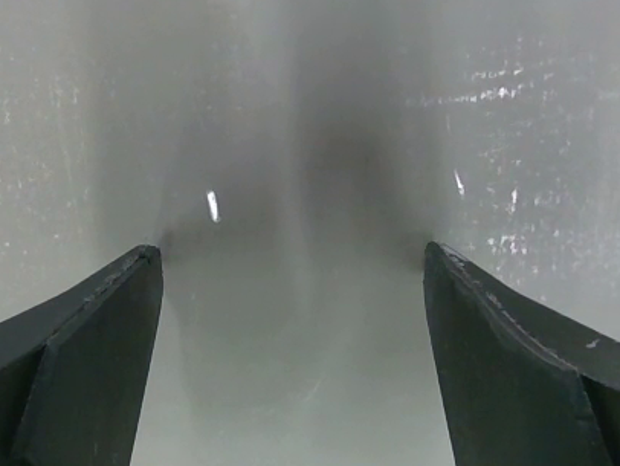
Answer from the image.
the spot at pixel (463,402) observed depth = 12 centimeters
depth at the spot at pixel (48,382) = 8 centimeters
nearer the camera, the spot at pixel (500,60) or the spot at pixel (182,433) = The spot at pixel (500,60)
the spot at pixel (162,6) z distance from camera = 14 centimeters
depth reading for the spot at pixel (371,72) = 14 centimeters
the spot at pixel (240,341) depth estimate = 16 centimeters
